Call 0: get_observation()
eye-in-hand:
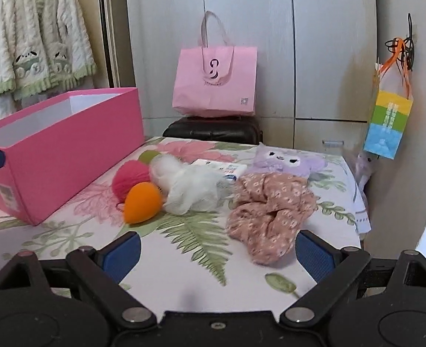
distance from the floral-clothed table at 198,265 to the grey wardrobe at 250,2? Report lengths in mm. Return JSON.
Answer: {"estimate_mm": 1027}
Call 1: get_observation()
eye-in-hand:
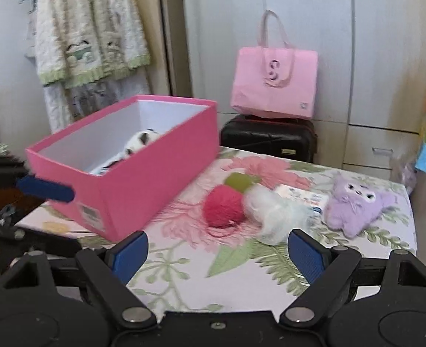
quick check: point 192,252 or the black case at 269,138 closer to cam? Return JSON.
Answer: {"estimate": "point 192,252"}
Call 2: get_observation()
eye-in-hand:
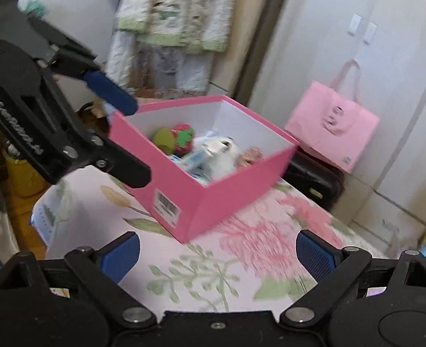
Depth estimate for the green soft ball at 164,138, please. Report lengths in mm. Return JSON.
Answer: {"estimate_mm": 495}
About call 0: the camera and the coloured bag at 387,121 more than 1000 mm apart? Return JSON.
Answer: {"estimate": false}
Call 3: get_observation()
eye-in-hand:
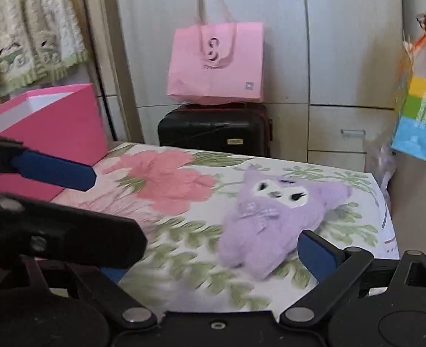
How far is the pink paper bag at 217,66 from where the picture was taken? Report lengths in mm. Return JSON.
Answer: {"estimate_mm": 825}
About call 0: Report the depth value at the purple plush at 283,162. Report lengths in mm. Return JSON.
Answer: {"estimate_mm": 339}
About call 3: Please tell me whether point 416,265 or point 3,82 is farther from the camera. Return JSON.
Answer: {"estimate": "point 3,82"}
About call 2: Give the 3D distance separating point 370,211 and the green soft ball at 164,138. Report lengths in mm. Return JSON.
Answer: {"estimate_mm": 1055}
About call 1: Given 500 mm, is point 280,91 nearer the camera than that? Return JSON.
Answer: {"estimate": false}
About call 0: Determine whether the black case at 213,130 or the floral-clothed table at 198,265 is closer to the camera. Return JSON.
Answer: {"estimate": "floral-clothed table"}
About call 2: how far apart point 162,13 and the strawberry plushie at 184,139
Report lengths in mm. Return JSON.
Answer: {"estimate_mm": 764}
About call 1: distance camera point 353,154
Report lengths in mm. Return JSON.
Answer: {"estimate_mm": 1103}
